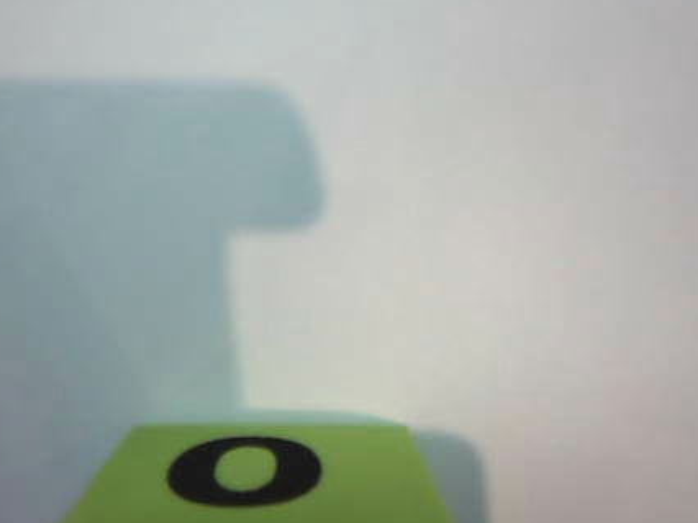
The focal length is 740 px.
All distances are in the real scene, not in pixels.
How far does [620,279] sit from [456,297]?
0.029 m

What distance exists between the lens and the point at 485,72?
0.443ft

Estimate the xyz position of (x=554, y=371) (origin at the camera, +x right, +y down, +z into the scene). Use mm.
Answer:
(37, 20, 136)

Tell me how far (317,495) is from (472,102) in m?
0.075

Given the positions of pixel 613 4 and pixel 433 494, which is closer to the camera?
pixel 433 494

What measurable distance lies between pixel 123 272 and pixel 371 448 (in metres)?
0.055

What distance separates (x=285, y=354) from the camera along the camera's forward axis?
0.446ft

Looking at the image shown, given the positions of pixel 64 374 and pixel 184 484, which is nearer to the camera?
pixel 184 484

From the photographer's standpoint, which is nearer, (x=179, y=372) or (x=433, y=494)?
(x=433, y=494)

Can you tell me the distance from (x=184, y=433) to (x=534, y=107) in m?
0.084

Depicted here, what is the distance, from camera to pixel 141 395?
0.447 feet

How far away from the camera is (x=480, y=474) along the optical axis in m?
0.136

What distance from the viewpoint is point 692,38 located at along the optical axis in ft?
0.443

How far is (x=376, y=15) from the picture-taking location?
13.5 cm

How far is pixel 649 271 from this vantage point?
0.444ft

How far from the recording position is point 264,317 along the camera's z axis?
13.6 centimetres

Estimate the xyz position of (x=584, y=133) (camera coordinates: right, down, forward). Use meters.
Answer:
(0.042, -0.023, 0.135)

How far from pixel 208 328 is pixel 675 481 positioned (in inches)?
3.48

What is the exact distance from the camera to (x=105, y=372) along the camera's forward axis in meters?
0.136

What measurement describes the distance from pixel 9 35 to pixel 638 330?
12.6 cm

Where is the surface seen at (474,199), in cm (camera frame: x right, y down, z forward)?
(2.3, -1.1, 13.5)
